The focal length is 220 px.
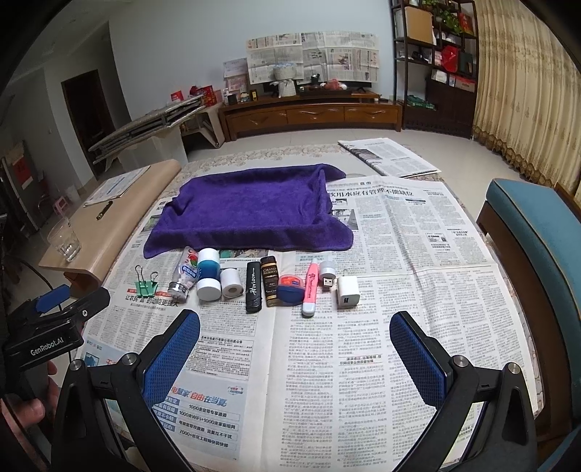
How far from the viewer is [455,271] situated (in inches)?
10.87

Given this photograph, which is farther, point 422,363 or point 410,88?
point 410,88

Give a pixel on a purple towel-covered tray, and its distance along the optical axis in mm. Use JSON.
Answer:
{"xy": [247, 214], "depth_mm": 417}

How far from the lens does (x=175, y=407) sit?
190 mm

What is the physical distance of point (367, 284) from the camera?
0.29 m

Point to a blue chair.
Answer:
(537, 232)

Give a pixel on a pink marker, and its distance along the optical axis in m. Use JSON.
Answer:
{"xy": [311, 289], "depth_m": 0.283}

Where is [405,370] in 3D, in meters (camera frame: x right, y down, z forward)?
(0.124, 0.137, 0.202)

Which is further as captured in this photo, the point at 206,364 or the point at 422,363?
the point at 206,364

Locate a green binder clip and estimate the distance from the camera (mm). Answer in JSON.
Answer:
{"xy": [142, 287], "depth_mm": 314}

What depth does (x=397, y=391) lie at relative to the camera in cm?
18.7

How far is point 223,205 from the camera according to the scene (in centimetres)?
45.4

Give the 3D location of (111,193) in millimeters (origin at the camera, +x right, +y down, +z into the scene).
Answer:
(-613, -182, 545)

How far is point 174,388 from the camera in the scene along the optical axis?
0.683ft

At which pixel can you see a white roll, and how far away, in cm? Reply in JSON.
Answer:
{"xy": [232, 283], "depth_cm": 28.3}

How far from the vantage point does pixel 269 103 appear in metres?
1.83

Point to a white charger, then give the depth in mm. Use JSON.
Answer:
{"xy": [348, 292], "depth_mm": 257}

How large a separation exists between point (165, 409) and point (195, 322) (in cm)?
21.2

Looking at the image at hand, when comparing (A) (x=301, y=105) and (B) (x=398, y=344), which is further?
(A) (x=301, y=105)

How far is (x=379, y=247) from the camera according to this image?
33.3 cm

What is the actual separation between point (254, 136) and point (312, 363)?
2.26 metres

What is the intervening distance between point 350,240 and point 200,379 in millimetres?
290

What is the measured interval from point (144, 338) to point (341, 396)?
28.0 centimetres
